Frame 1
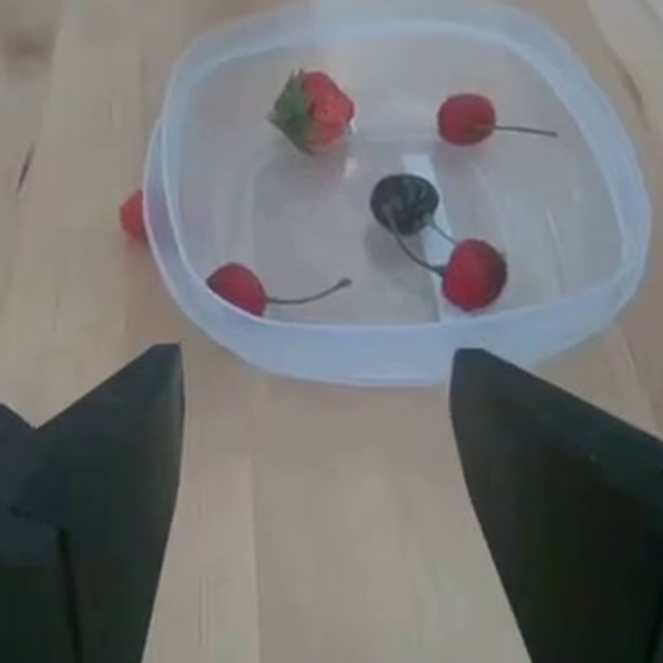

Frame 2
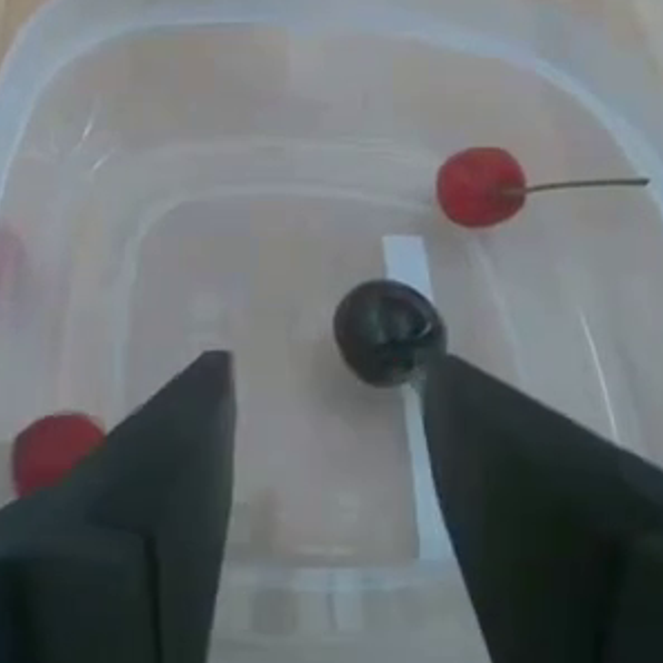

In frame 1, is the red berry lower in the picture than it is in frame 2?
yes

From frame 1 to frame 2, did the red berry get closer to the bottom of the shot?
no

